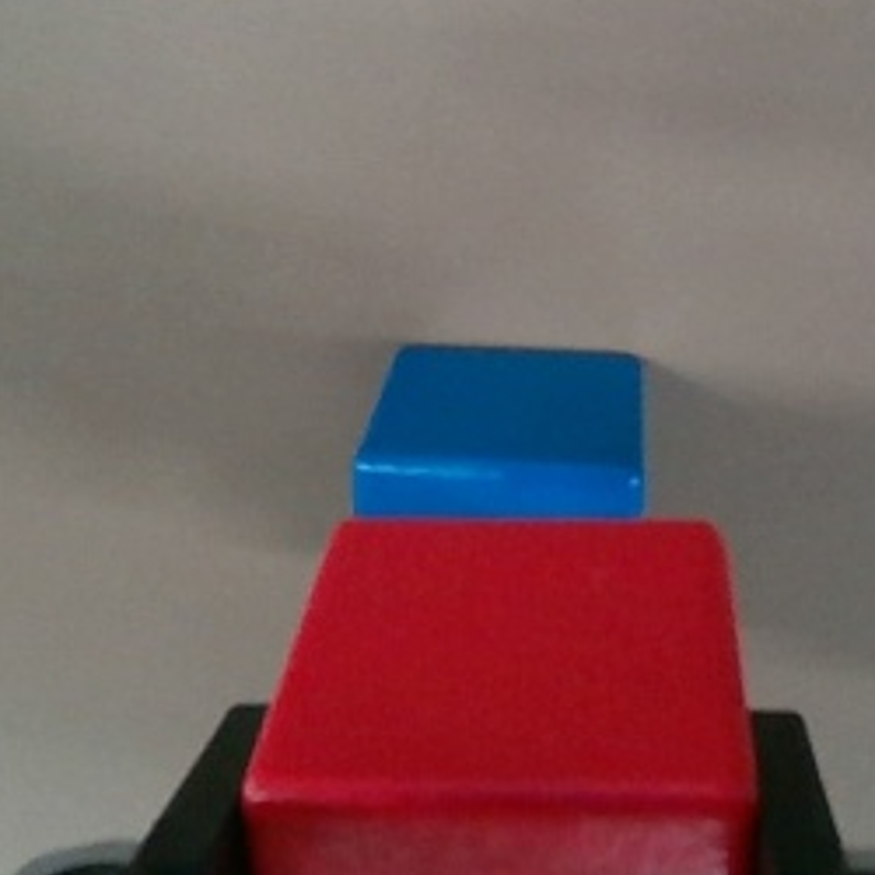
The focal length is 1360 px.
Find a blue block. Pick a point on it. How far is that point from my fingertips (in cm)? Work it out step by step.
Where the fingertips would meet: at (525, 785), depth ≈ 16.4 cm
Blue block: at (484, 428), depth ≈ 24.3 cm
Ahead = object depth - fingertip depth = 24.3 - 16.4 = 7.9 cm
Right of the fingertips ≈ -1.2 cm
Down from the fingertips ≈ -3.5 cm
Total distance = sqrt(ahead^2 + right^2 + down^2) = sqrt(7.9^2 + (-1.2)^2 + (-3.5)^2) = 8.7 cm
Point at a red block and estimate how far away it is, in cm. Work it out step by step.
Pixel: (502, 778)
Opposite edges: (250, 824), (754, 824)
Size in the image = 754 - 250 = 504 px
Real size ≈ 5.0 cm
Depth = focal length * real size / size in the image = 1360 * 5.0 / 504 = 13.5 cm
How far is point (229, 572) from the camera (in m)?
0.29
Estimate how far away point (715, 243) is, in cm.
26.4
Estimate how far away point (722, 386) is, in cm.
27.5
